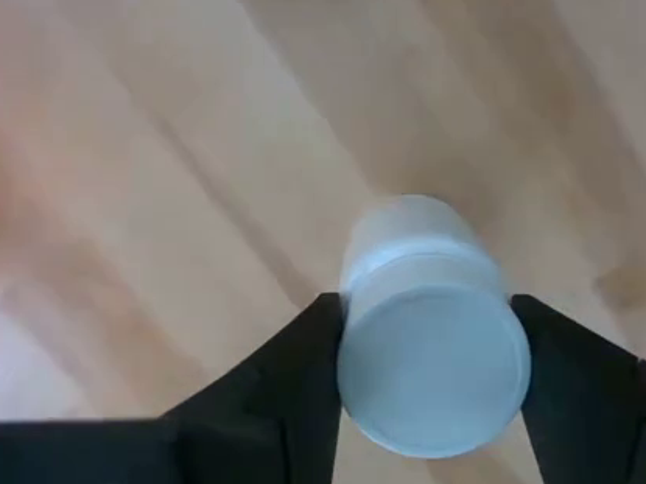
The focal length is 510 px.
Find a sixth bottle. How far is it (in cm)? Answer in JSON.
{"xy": [433, 340], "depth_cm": 8.9}
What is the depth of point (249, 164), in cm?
16.8
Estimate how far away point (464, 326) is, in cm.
8.8
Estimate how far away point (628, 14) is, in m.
0.16
